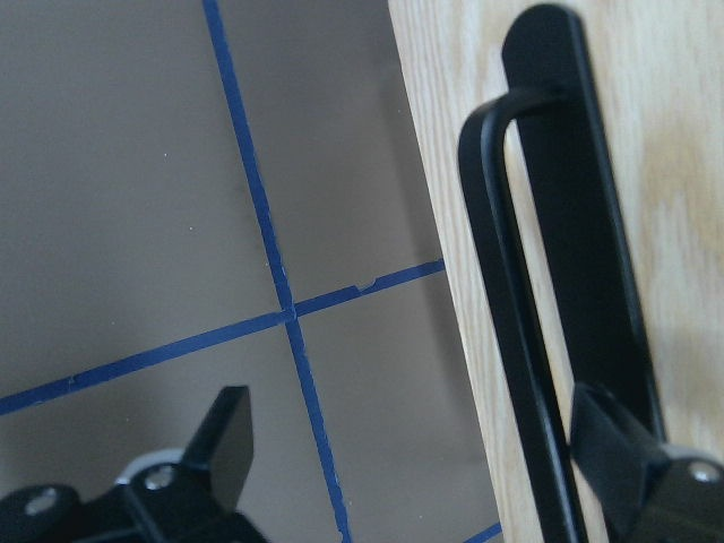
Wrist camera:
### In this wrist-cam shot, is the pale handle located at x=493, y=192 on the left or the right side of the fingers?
I can't spot any pale handle.

